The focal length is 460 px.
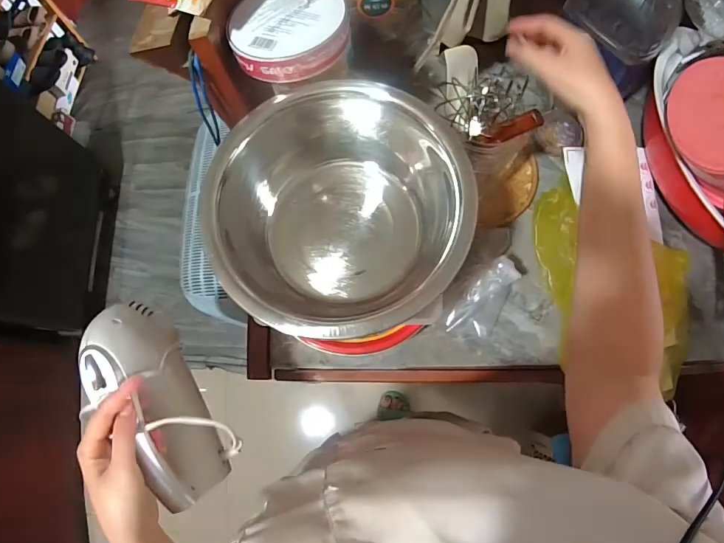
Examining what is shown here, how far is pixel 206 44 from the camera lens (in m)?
0.345

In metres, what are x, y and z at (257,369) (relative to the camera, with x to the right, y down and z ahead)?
(-0.144, 0.132, 0.604)

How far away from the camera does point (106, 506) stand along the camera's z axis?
0.279 meters

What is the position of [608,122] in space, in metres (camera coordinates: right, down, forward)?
(0.198, -0.128, 0.319)

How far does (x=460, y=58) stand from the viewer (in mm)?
472

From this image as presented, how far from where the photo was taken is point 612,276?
0.320 meters

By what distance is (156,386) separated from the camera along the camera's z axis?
0.358m

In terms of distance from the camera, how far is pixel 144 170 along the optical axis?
61.32 inches

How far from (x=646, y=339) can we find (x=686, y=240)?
455 mm

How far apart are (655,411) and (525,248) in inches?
15.33

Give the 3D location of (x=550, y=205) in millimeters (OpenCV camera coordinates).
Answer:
(268, -100, 608)

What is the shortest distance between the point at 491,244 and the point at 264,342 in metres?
0.334

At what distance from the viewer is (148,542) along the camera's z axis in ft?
0.956

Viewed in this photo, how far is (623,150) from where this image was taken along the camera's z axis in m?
0.318

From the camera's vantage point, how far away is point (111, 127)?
1.587m

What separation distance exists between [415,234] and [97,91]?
1852 millimetres
